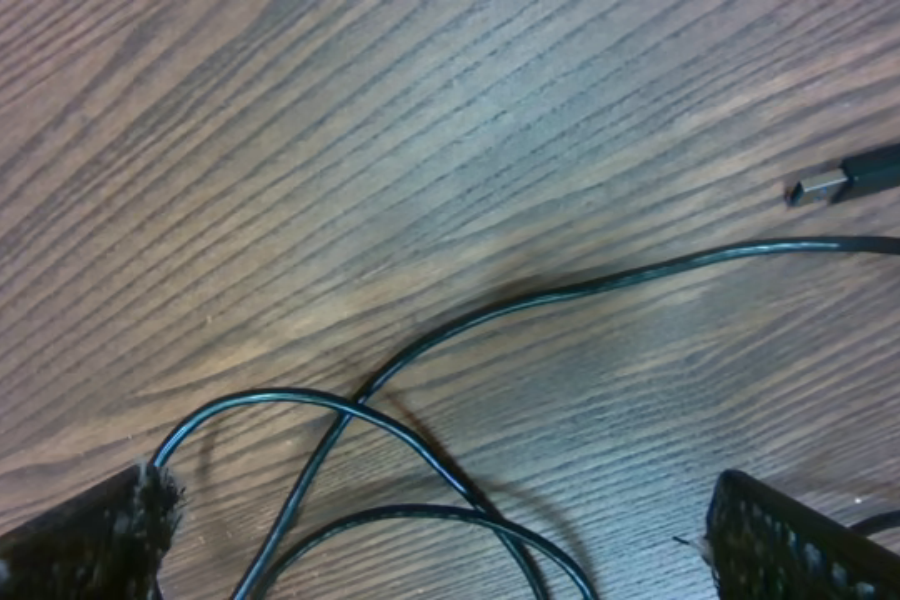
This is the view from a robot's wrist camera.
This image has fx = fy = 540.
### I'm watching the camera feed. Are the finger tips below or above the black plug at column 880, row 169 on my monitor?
Below

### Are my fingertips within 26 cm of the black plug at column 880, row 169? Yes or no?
Yes

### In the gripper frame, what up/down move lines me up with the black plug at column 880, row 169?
3.9 cm up

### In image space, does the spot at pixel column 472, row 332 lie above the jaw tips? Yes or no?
Yes

